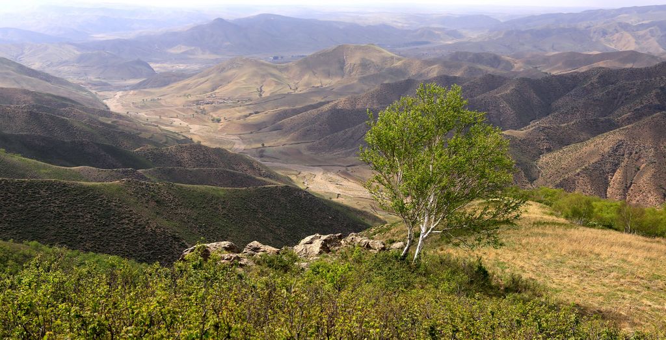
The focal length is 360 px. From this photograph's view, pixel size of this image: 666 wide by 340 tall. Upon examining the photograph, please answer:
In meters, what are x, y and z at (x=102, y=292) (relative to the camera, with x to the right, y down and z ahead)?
(-8.75, 4.64, 13.50)

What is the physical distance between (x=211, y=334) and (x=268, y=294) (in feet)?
14.1

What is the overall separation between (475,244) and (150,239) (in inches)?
1739

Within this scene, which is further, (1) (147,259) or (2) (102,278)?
(1) (147,259)

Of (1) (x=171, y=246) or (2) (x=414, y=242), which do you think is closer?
(2) (x=414, y=242)

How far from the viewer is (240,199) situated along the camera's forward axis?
75438 millimetres

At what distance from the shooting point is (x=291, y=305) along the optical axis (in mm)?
12500

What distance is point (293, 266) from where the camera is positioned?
90.8ft

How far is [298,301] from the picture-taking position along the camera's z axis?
1333cm

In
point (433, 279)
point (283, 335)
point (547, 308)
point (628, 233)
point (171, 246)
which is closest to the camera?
point (283, 335)

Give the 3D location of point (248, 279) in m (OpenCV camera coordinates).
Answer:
(-4.26, 5.49, 17.86)

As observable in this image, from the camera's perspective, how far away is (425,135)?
26.7 metres

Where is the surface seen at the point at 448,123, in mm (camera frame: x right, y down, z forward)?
(8824, -3579, 27188)

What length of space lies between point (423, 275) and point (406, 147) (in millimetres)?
9373

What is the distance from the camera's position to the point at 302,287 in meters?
15.2

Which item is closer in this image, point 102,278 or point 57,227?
point 102,278

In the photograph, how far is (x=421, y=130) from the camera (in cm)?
2717

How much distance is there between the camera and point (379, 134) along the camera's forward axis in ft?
87.3

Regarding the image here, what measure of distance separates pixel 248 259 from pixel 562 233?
101 feet

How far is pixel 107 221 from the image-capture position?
52.6 meters

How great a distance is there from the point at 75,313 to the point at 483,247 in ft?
101

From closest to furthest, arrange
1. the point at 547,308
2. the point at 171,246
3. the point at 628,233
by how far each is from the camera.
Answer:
the point at 547,308 < the point at 628,233 < the point at 171,246

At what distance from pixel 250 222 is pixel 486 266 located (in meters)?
50.0
